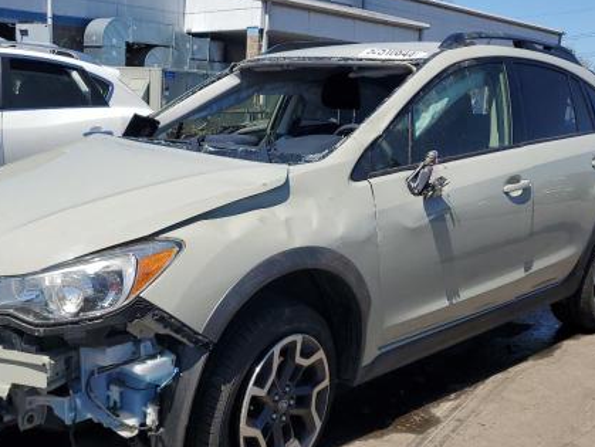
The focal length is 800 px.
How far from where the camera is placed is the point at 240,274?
2.91 metres

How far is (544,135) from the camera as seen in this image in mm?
4683

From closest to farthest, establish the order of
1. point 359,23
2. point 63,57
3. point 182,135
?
1. point 182,135
2. point 63,57
3. point 359,23

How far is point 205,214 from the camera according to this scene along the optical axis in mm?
2941

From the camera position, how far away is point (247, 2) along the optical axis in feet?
68.8

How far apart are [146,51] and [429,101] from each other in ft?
58.1

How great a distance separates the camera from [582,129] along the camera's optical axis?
5.07 meters

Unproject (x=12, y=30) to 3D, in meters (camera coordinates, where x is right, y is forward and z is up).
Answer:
(-6.47, 17.81, 4.38)

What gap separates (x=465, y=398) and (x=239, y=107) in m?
2.13

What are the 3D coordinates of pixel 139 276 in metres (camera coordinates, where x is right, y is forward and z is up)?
(-0.54, 2.70, -0.18)

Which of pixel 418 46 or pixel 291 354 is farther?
pixel 418 46

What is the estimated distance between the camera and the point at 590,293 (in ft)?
17.4

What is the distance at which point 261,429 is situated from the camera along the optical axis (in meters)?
3.15

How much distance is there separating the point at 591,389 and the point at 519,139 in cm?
148

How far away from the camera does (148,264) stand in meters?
2.73

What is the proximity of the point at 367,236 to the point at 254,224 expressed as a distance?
1.95 ft

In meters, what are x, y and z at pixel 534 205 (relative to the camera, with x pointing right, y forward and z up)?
(1.28, 4.42, 0.10)

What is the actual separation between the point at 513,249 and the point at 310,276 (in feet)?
4.86

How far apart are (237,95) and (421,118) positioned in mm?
1373

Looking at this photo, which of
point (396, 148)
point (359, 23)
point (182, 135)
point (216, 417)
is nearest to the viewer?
point (216, 417)

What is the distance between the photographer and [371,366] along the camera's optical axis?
3607 millimetres

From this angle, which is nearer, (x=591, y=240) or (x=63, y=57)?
(x=591, y=240)

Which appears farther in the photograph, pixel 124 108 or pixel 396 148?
pixel 124 108
